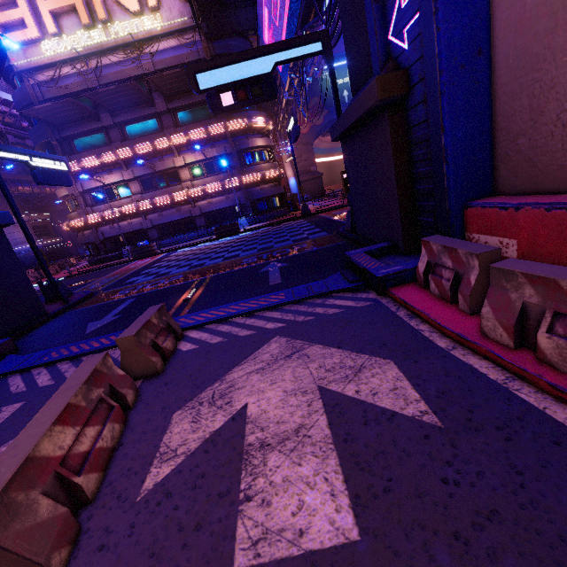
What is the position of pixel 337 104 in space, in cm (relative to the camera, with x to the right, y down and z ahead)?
(208, -686, 1084)

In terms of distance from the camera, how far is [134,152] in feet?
83.8

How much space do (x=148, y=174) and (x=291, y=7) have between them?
18581mm

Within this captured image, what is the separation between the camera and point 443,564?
1.76 metres

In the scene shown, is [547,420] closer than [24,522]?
No

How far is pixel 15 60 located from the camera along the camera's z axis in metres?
22.9

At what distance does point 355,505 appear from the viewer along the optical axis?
2.19 meters

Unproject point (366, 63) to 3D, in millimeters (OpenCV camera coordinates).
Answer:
(2207, -5867, 7555)

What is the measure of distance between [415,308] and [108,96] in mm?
28486

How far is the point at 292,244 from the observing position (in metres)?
13.5

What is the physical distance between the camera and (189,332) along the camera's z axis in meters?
6.32

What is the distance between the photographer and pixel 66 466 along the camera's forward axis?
275cm

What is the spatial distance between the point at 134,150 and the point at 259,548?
30.2m

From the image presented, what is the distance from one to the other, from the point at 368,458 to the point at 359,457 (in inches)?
3.4

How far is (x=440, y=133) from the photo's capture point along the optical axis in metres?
4.90

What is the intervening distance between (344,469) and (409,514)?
58 cm

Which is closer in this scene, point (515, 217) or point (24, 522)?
point (24, 522)

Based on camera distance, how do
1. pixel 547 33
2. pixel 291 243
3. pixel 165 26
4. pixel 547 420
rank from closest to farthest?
1. pixel 547 420
2. pixel 547 33
3. pixel 291 243
4. pixel 165 26

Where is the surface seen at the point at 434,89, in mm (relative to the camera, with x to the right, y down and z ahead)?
(2545, -3262, 4777)

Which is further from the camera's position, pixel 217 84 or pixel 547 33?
pixel 217 84

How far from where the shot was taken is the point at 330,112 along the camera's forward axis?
4538 cm

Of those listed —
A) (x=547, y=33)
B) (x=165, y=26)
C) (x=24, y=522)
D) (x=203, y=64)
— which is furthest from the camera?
(x=165, y=26)

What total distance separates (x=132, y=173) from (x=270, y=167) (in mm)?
13118
